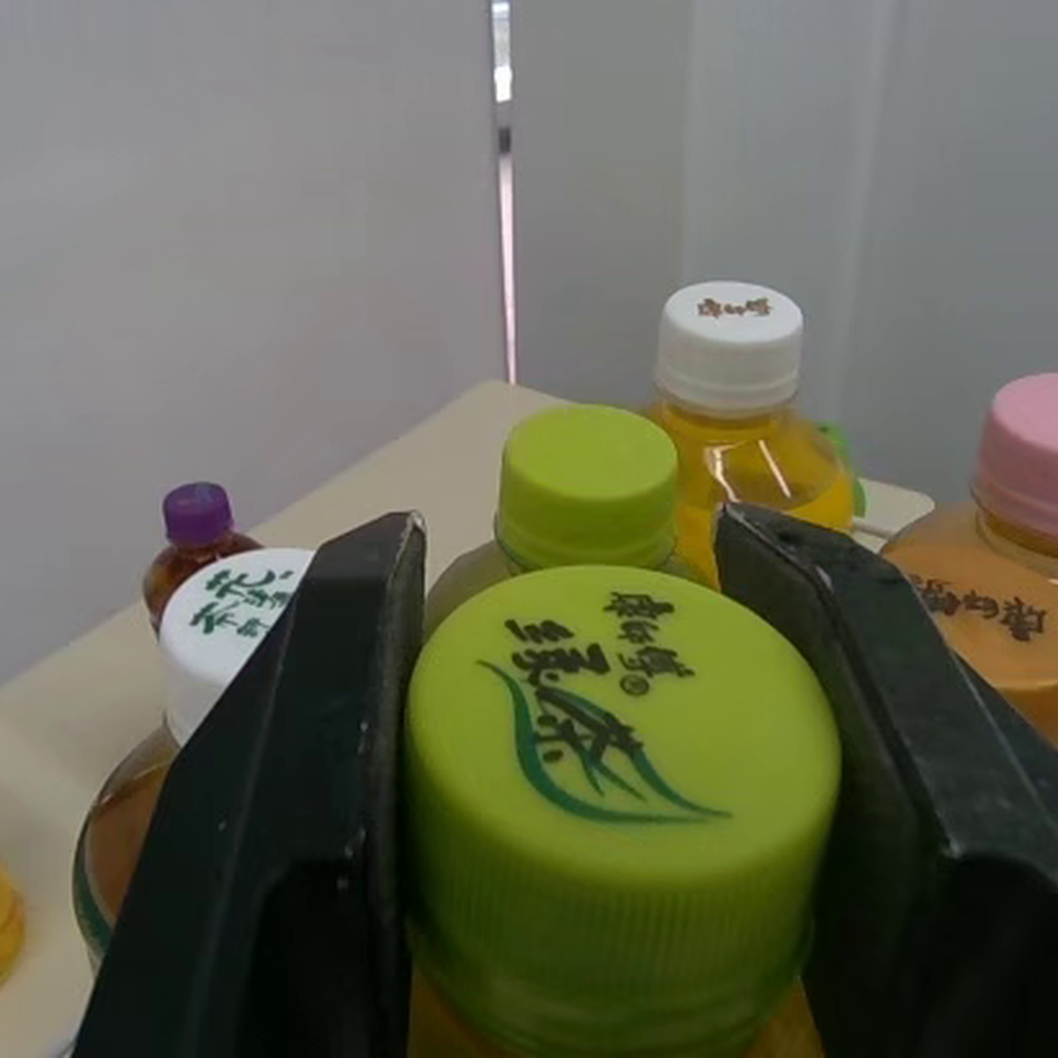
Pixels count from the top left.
Considering the gripper fingers open to 0.01 m, is the white cap at 729,335 too wide to fit between them? (Y/N)
=> Y
In image coordinates, must the lime-capped tea bottle move up or down to reach the white cap at 729,335?
=> up
The lime-capped tea bottle doesn't move, so does the white cap at 729,335 have to travel farther from the camera or closer to the camera to get to it?
=> closer
